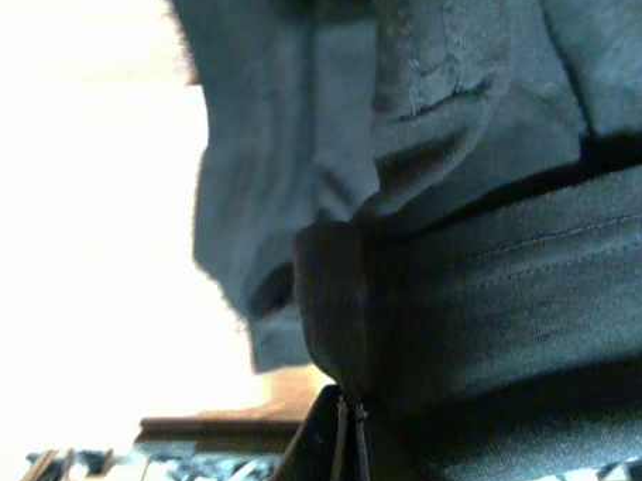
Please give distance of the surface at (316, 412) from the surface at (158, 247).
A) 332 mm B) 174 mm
B
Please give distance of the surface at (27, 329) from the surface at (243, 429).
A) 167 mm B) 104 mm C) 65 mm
A
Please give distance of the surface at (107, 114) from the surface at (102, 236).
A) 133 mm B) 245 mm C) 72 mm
C
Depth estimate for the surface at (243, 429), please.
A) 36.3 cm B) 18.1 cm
A
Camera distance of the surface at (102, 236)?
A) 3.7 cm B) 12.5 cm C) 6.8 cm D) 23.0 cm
D
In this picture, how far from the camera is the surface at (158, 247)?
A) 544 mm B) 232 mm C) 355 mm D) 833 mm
B
